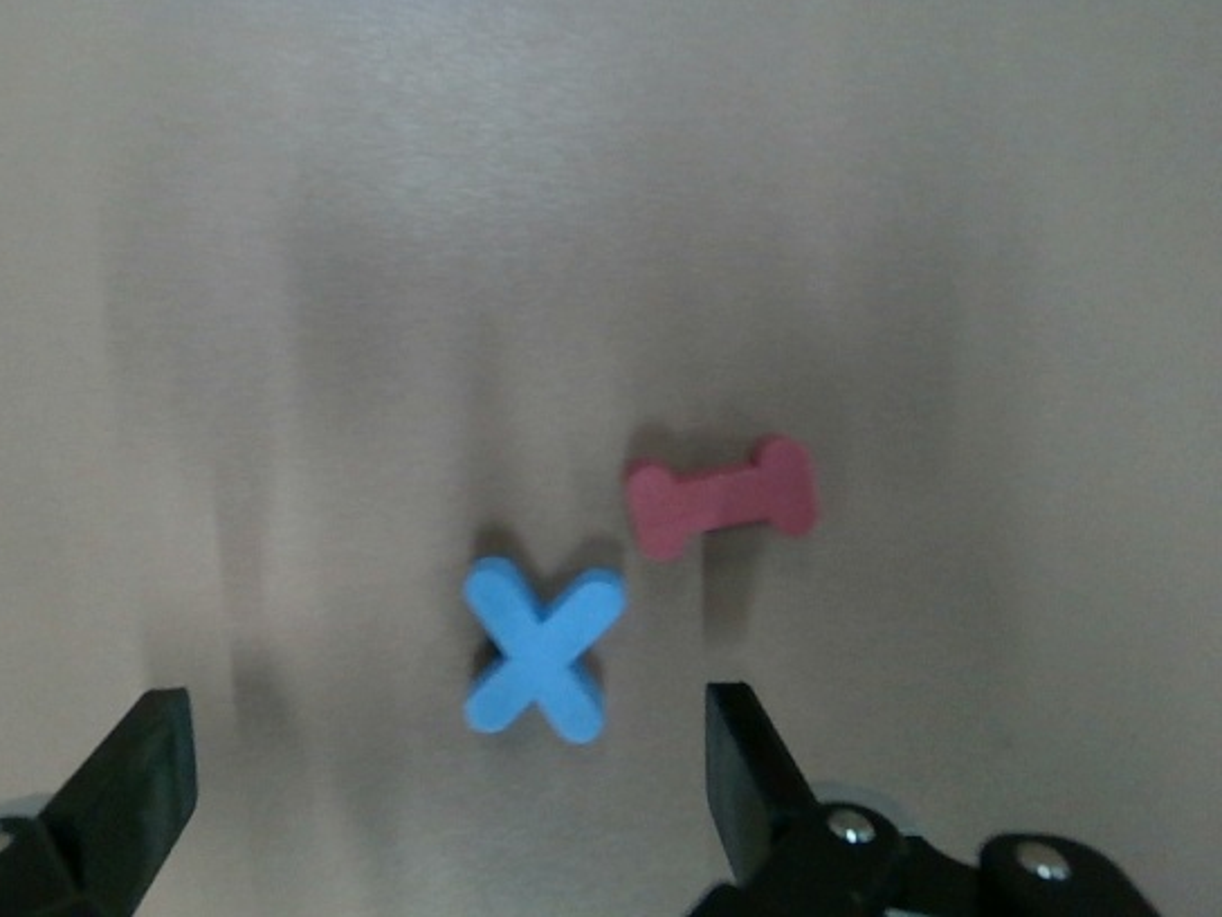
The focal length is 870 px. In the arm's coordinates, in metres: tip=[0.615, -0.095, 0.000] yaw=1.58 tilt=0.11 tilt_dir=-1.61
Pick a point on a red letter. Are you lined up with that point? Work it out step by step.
Red letter: at (722, 495)
Where the gripper would land: (453, 689)
Offset right in the picture ~ 0.049 m
Offset up in the picture ~ 0.040 m
Picture right, in the arm's axes = (cos(yaw), sin(yaw)) = (cos(1.58), sin(1.58)) = (-0.009, 1.000)
Picture up, in the arm's axes = (-sin(yaw), cos(yaw)) = (-1.000, -0.009)
Move = offset right * picture right + offset up * picture up = 0.049 * (-0.009, 1.000) + 0.040 * (-1.000, -0.009) = (-0.040, 0.049) m
New position = tip + move = (0.615, -0.095) + (-0.040, 0.049) = (0.575, -0.046) m
Length of the move = sqrt((-0.040)**2 + 0.049**2) = 0.063 m
Lined up (within 0.02 m)? 0.063 >= 0.02, so no
